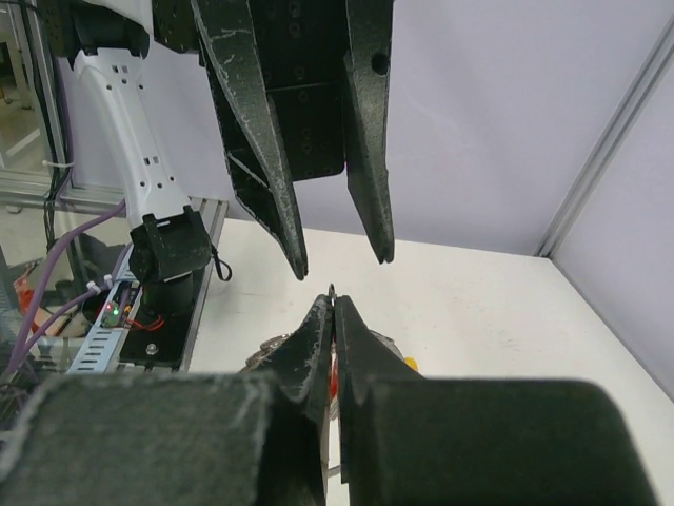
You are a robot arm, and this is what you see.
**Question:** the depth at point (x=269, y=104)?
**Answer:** Around 6.2 in

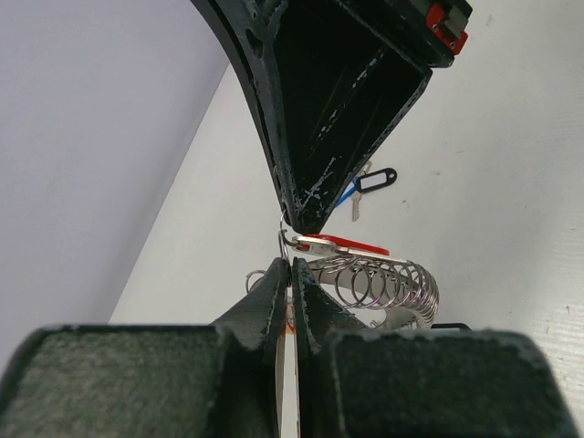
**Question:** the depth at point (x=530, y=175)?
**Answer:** Around 12.0 in

